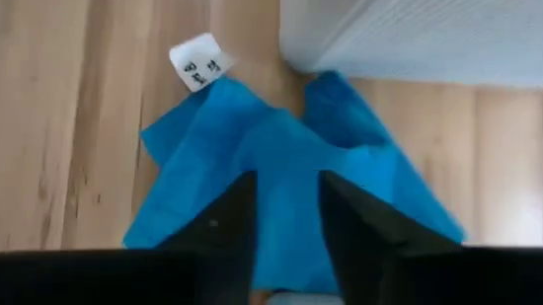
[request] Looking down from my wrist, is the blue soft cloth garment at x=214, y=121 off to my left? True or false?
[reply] True.
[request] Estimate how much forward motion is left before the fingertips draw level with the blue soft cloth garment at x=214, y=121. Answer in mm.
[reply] Around 111 mm.
